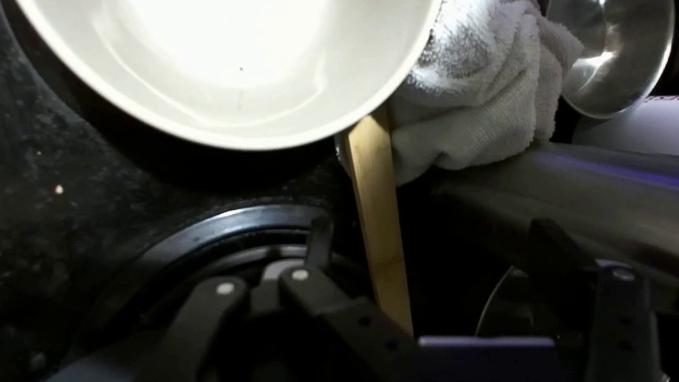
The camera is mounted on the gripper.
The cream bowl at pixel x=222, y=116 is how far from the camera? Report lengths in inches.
7.7 inches

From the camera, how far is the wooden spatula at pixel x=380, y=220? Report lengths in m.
0.269 metres

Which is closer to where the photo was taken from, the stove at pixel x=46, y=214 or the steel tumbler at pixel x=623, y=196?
the steel tumbler

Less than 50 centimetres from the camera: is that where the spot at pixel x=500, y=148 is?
yes

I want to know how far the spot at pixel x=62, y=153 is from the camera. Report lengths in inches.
9.0 inches

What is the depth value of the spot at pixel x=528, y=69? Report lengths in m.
0.207 metres

